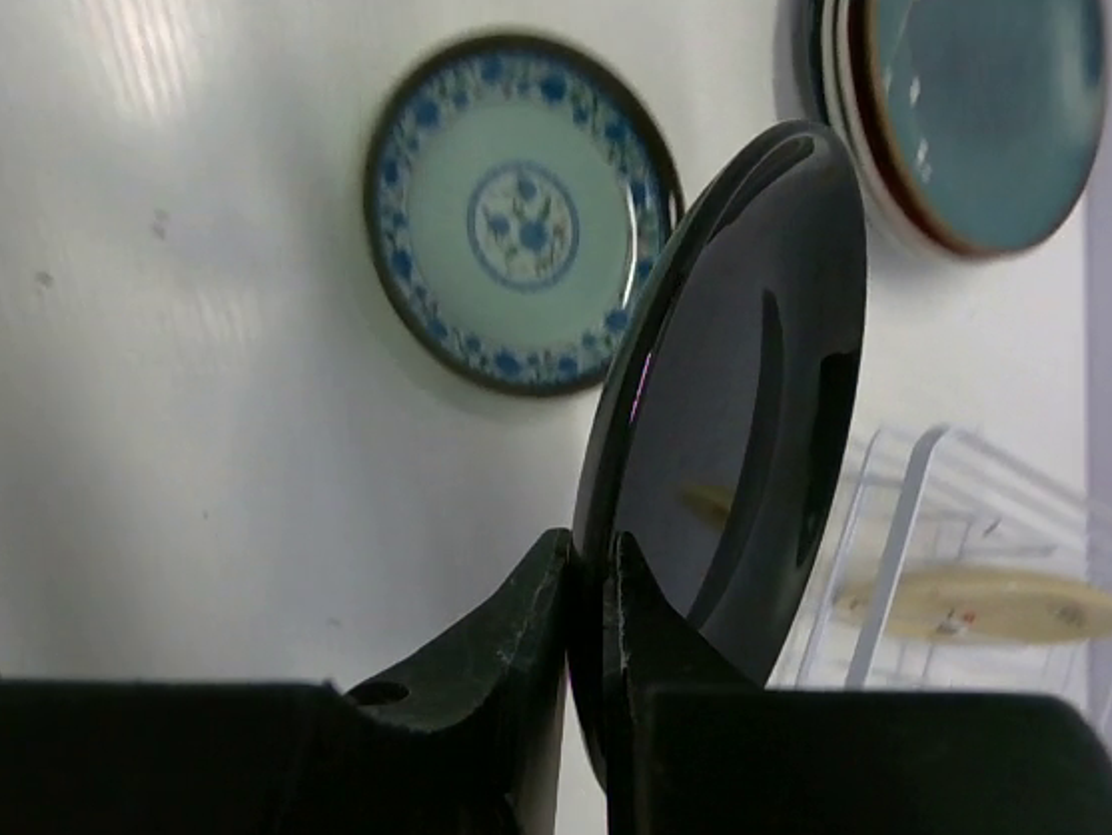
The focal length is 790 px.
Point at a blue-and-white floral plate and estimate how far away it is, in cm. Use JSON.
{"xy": [524, 192], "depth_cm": 33.8}
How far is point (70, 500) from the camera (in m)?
0.268
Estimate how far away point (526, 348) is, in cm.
34.1
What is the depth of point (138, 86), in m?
0.264
